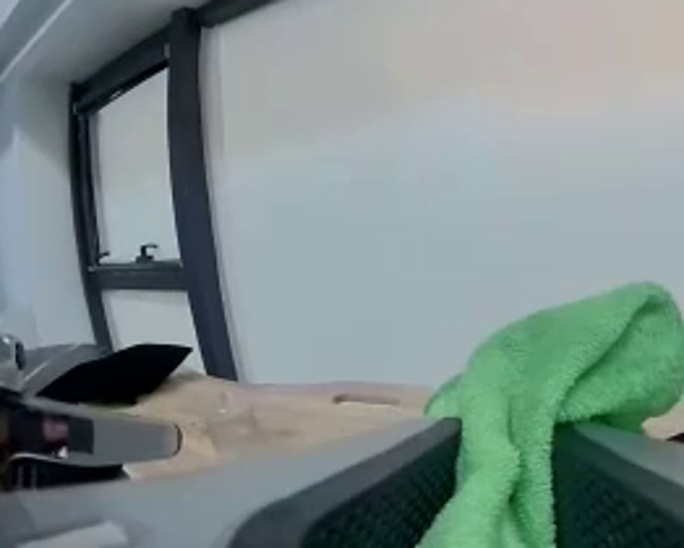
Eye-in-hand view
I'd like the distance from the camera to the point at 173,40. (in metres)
1.263 m
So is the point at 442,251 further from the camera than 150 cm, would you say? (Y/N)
N
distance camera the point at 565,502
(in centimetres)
8.0 cm
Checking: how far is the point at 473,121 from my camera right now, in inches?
32.9 in
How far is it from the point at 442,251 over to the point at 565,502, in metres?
0.901 m
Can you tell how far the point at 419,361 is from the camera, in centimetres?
106.6 cm
